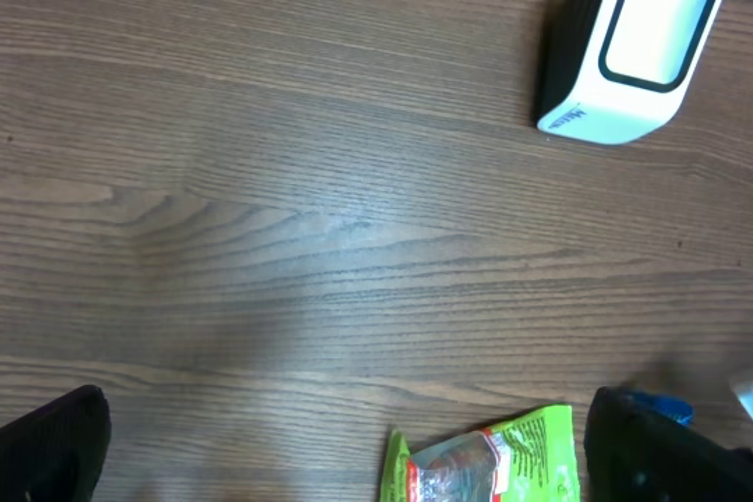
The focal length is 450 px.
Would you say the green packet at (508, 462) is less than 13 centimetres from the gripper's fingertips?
no

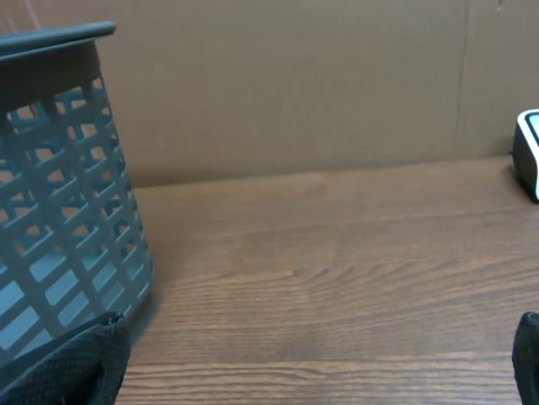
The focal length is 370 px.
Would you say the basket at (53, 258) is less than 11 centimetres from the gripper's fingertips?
no

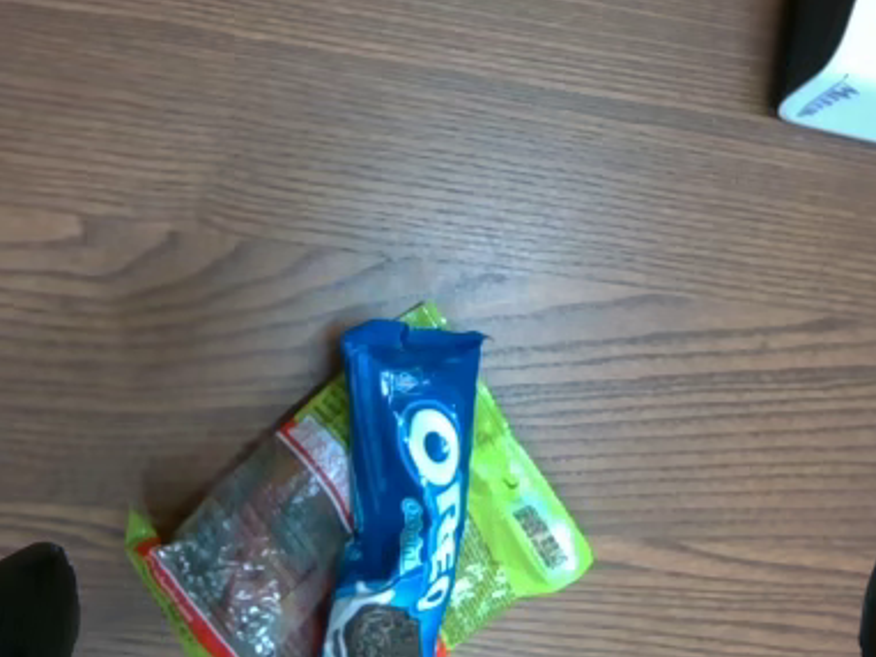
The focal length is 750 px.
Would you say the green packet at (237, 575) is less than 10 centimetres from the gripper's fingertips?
no

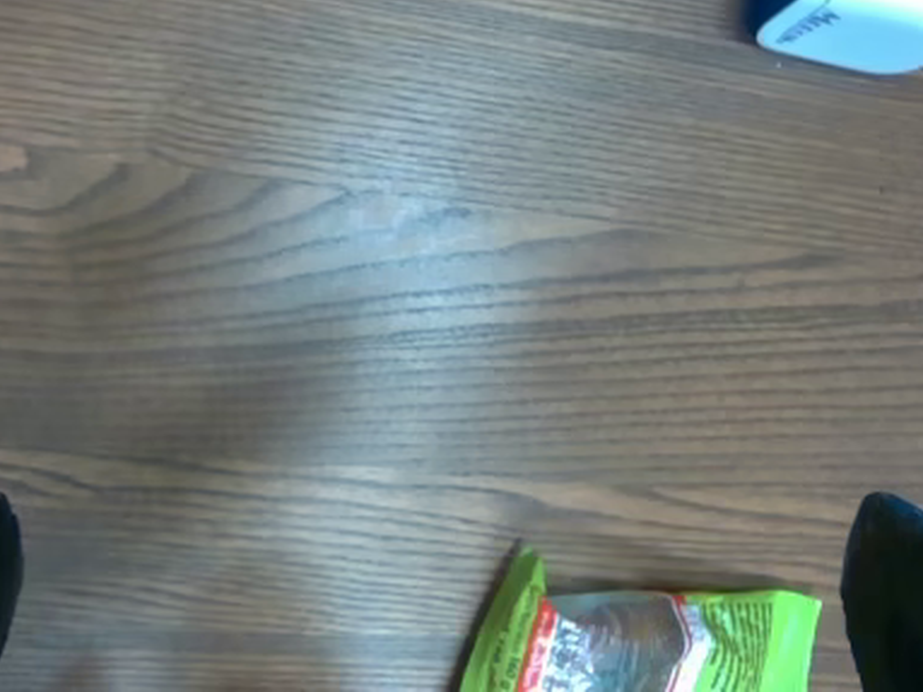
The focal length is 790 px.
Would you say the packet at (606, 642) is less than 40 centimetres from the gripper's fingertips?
yes

